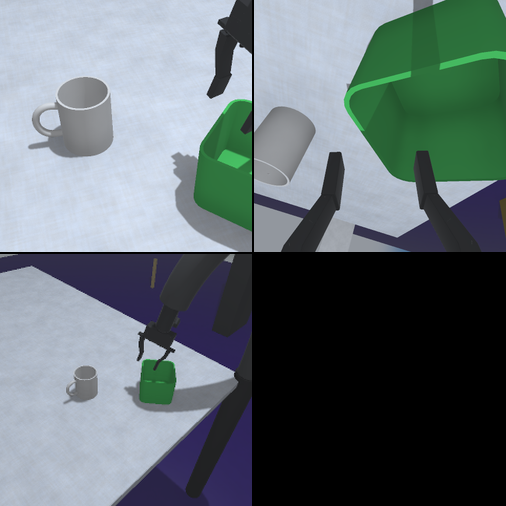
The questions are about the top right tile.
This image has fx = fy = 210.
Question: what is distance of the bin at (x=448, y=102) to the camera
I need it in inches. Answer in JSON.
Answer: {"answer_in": 9.1}

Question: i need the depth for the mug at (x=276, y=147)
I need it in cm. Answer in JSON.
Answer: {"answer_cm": 25.8}

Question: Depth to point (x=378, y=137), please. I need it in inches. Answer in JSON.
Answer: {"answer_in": 7.1}

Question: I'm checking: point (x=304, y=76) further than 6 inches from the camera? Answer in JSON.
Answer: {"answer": true}

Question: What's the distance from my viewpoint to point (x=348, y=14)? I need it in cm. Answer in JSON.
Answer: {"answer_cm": 18.7}

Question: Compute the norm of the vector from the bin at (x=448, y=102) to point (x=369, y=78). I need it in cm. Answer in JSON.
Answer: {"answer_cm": 13.1}

